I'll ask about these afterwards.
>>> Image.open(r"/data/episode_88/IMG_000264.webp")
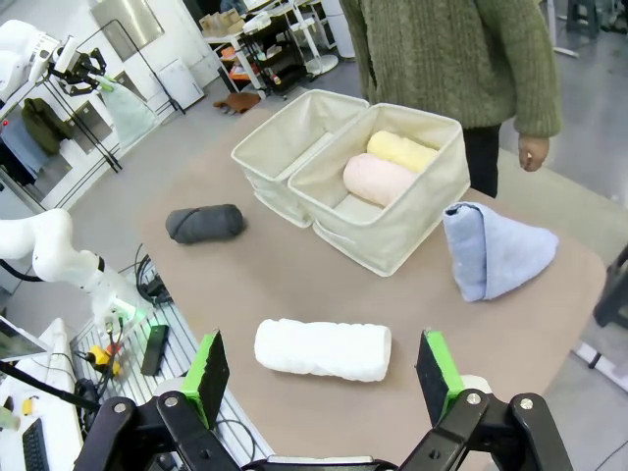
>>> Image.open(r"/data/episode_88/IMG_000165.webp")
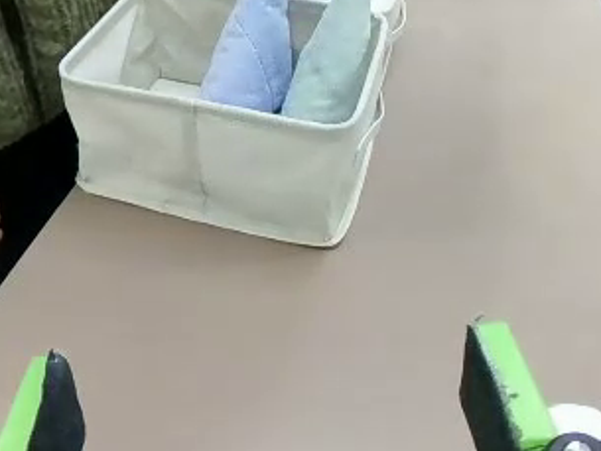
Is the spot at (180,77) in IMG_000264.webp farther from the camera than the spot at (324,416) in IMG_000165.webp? yes
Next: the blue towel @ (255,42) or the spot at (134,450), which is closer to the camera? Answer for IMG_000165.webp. spot at (134,450)
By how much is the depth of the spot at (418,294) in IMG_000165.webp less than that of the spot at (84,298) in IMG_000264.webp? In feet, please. 5.8
